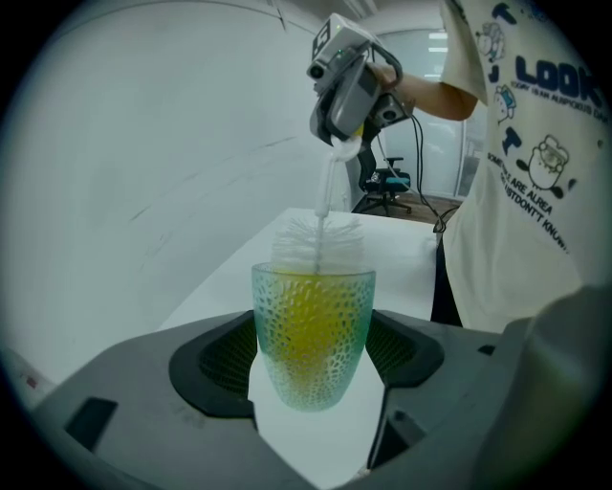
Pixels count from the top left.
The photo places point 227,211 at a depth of sixty-four centimetres.
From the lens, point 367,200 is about one hundred eighty-two centimetres away.
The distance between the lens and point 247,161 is sixty-six centimetres.
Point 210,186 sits fifty-five centimetres from the camera.
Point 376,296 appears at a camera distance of twenty-eight centimetres.
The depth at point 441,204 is one hundred sixty-four centimetres.
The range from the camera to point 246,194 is seventy centimetres.
